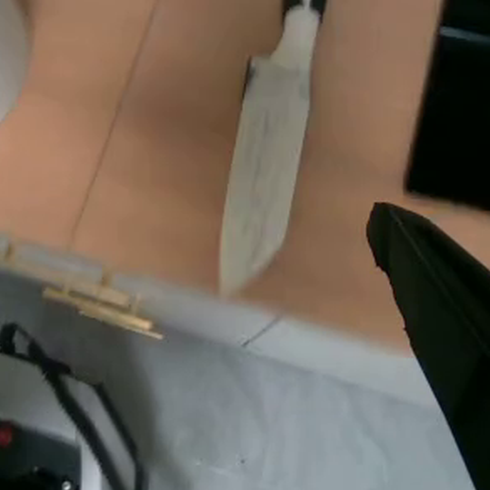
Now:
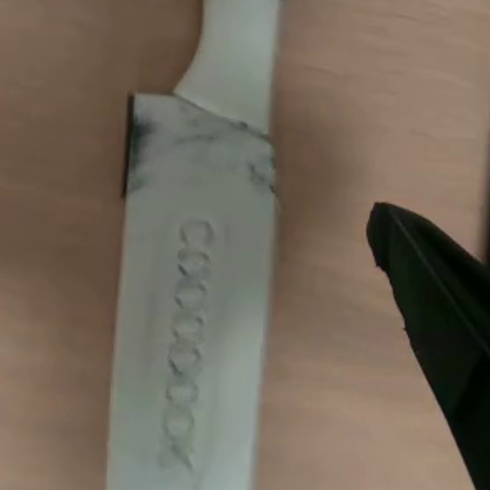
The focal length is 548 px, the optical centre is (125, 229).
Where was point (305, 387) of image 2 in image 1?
[319, 214]
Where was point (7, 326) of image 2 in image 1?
[173, 169]
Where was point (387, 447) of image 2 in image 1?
[362, 250]
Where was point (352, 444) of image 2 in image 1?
[342, 246]
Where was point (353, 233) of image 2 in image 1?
[351, 143]
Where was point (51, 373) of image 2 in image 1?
[191, 193]
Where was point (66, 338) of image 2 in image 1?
[200, 177]
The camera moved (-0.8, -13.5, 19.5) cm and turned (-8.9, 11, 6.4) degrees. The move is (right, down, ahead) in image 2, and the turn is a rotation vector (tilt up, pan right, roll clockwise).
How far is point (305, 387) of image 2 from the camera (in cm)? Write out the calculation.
Same point in image 1: (319, 214)
Lens distortion: small
With the camera's turn undone = (319, 214) rotated by (8.9, -11, -6.4) degrees = (202, 115)
Disparity in y = 115 − 387 = -272 px
Pixels from centre = 115 − 229 = -114 px
Depth = (focal length × move down − pixels from centre × move ahead) / disparity = (548 × (-13.5) − (-114) × 19.5) / (-272) = (-7398 − (-2223)) / (-272) = -5175 / (-272) = 19.0 cm
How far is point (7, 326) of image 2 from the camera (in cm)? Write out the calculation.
Same point in image 1: (173, 169)
Lens distortion: small
With the camera's turn undone = (173, 169) rotated by (8.9, -11, -6.4) degrees = (55, 81)
Disparity in y = 81 − 326 = -245 px
Pixels from centre = 81 − 229 = -148 px
Depth = (focal length × move down − pixels from centre × move ahead) / disparity = (548 × (-13.5) − (-148) × 19.5) / (-245) = (-7398 − (-2886)) / (-245) = -4512 / (-245) = 18.4 cm
